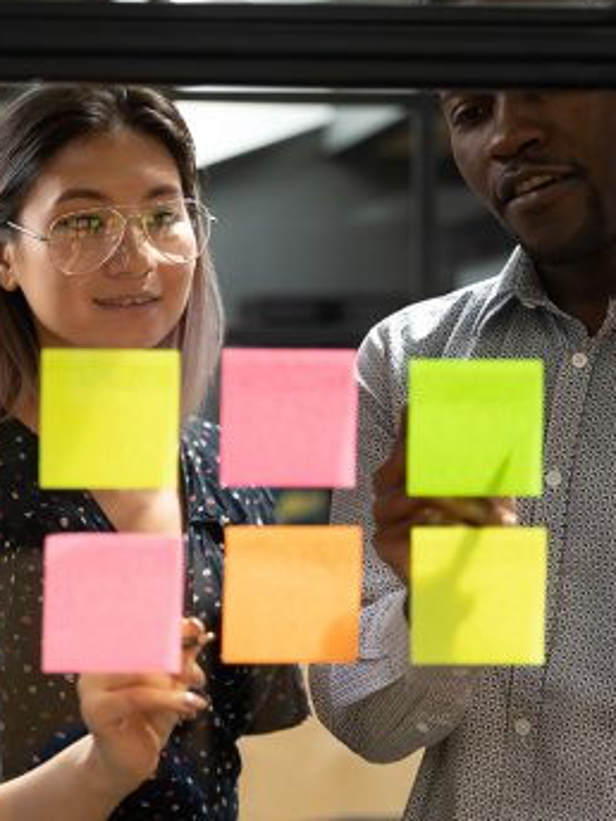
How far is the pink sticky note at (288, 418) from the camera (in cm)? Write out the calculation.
Endpoints: (288, 349), (288, 489)
True size: about 11.1 cm
Size in pixels = 489 - 349 = 140 px
Focal length: about 1890 px
Depth = focal length * true size / size in pixels = 1890 * 11.1 / 140 = 149.8 cm
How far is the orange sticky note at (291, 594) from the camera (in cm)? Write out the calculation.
Endpoints: (222, 594), (362, 594)
True size: about 11.1 cm
Size in pixels = 362 - 222 = 140 px
Depth = focal length * true size / size in pixels = 1890 * 11.1 / 140 = 149.8 cm
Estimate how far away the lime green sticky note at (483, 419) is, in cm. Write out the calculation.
Endpoints: (475, 359), (475, 497)
True size: about 11.0 cm
Size in pixels = 497 - 359 = 138 px
Depth = focal length * true size / size in pixels = 1890 * 11.0 / 138 = 150.7 cm
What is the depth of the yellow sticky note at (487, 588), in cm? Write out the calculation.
Endpoints: (478, 528), (478, 666)
True size: about 11.0 cm
Size in pixels = 666 - 528 = 138 px
Depth = focal length * true size / size in pixels = 1890 * 11.0 / 138 = 150.7 cm
